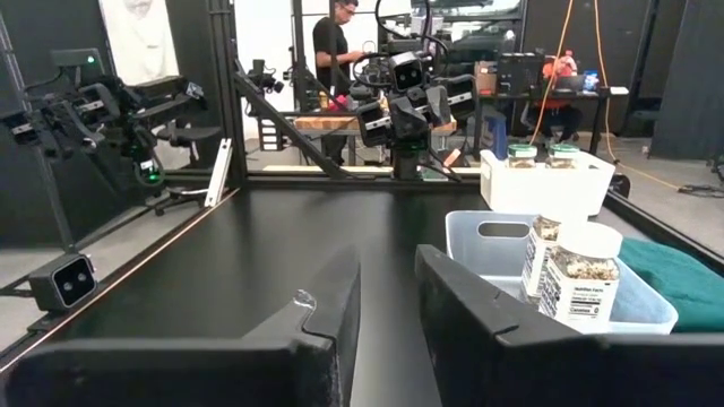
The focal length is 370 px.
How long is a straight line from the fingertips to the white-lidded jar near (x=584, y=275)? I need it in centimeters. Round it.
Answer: 24
